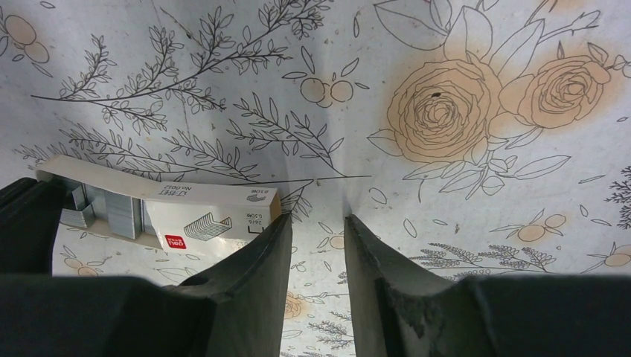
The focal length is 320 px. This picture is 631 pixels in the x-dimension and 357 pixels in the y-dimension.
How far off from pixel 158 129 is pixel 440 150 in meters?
0.12

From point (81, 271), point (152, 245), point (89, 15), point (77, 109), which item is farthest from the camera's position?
point (81, 271)

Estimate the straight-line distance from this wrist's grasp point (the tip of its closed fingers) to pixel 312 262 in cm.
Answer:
3.2

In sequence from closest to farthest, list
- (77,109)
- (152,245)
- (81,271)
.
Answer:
(77,109), (152,245), (81,271)

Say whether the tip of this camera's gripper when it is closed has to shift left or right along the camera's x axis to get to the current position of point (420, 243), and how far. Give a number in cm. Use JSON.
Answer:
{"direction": "right", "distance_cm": 5.1}

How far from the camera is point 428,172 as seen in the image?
134mm

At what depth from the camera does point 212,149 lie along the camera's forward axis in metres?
0.14

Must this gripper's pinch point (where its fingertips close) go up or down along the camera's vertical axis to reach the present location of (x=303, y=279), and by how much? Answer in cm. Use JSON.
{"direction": "down", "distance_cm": 3.5}

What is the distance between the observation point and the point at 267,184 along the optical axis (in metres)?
0.14

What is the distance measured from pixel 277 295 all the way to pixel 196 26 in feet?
0.30

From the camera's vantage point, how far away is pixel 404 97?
0.12 m

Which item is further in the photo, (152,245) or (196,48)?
(152,245)

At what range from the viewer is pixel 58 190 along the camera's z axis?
0.14 m

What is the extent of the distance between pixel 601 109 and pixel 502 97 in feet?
0.12

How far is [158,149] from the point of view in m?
0.14

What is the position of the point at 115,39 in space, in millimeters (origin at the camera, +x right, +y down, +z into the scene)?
(-71, -50, 112)

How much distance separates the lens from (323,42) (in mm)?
108

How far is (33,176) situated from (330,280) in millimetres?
154

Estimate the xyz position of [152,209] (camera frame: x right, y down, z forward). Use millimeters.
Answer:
(-70, 11, 134)

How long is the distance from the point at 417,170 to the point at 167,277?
15.1 cm

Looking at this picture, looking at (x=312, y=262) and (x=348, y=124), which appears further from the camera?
(x=312, y=262)

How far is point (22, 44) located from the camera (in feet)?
0.38

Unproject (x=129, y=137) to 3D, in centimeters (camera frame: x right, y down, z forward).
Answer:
(-7.9, -1.9, 13.4)

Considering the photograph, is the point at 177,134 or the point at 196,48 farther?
the point at 177,134

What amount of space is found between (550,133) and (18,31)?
0.20 m

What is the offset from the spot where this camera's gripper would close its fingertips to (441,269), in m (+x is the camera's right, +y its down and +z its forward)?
(0.065, 0.027, 0.017)

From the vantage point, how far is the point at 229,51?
0.11m
